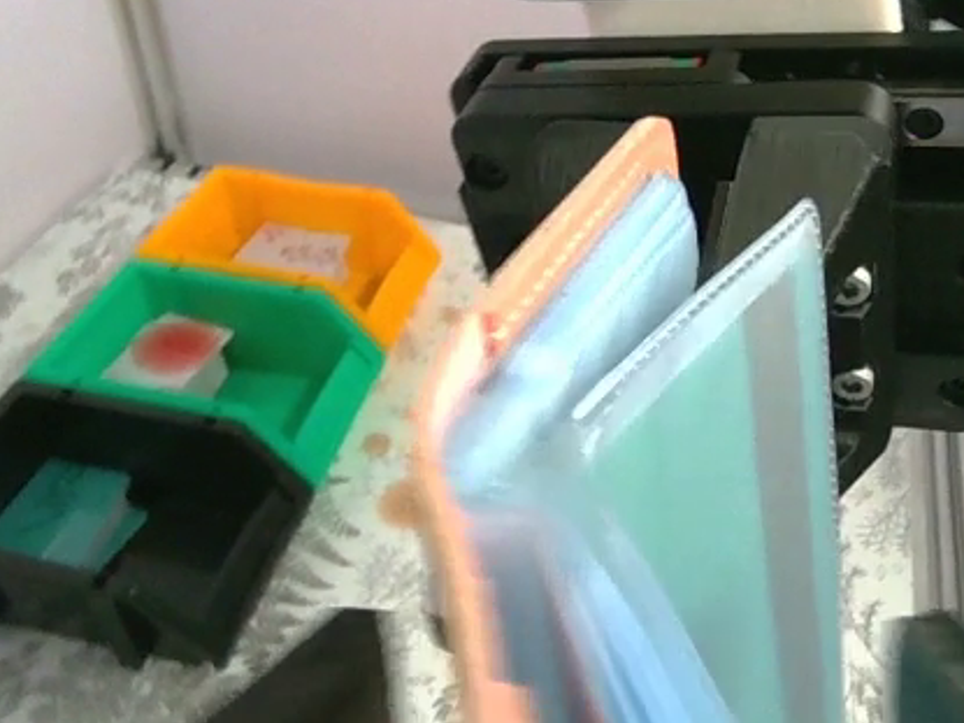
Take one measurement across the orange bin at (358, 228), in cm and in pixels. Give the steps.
Physical size ≈ 18.5 cm
Edges: (188, 196), (425, 285)
Apparent size = √((425 - 188)² + (285 - 196)²) = 253 px
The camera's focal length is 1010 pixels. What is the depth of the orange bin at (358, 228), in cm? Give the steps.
Depth = focal length · physical size / apparent size = 1010 · 18.5 / 253 = 73.9 cm
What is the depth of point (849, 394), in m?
0.16
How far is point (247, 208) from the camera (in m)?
0.77
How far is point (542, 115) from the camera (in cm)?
15.9
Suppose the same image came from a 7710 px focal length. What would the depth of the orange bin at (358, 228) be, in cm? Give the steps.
Depth = focal length · physical size / apparent size = 7710 · 18.5 / 253 = 563.8 cm
